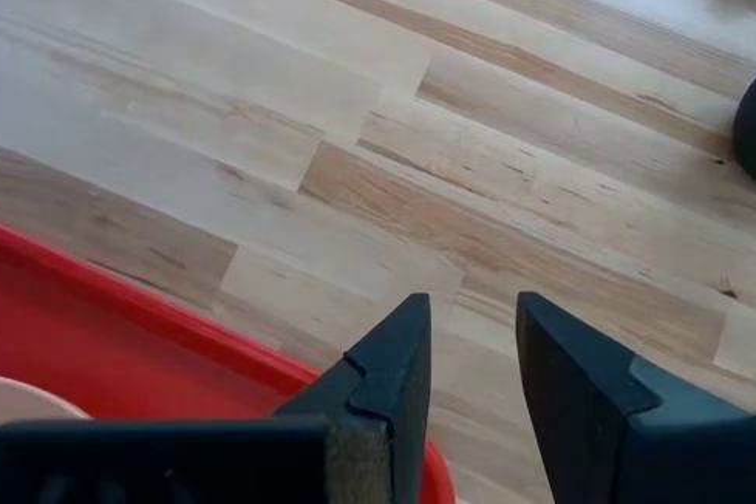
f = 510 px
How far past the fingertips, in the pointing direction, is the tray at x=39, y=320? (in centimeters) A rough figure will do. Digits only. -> 16
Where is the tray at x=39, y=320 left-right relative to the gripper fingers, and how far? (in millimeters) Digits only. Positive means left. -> +244
